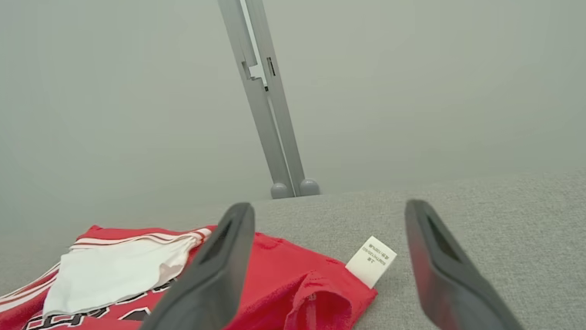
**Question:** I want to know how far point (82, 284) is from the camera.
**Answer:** It's roughly 36 centimeters from the lens.

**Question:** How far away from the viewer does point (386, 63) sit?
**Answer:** Estimated at 70 centimeters.

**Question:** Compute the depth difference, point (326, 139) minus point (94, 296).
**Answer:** Around 44 centimeters deeper.

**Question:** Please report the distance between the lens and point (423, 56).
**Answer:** The depth is 68 centimeters.

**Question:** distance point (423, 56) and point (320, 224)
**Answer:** ~43 centimeters

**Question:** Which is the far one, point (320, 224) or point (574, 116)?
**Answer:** My answer is point (574, 116).

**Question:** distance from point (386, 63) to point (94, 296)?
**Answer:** My estimate is 58 centimeters.

